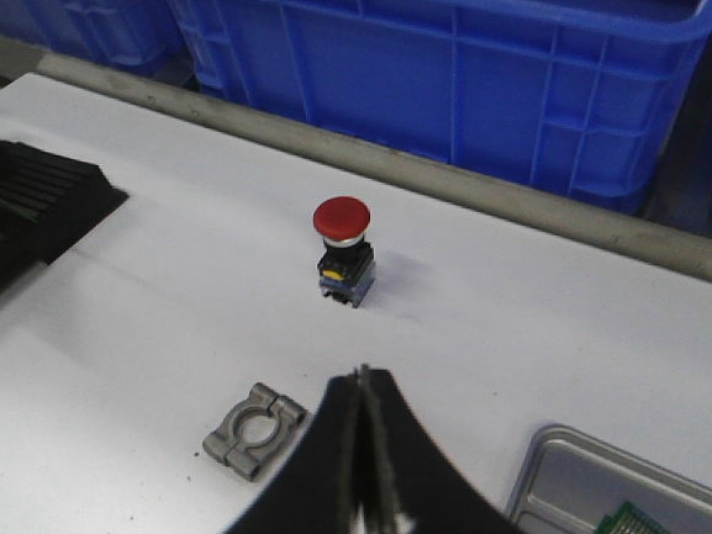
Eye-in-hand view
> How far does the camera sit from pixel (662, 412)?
37.7cm.
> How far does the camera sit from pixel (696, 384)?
38.8cm.
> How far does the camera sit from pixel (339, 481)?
7.8cm.
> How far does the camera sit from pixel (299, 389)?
40.4cm.
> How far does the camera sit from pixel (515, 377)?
39.9cm.
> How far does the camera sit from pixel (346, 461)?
8.3cm.
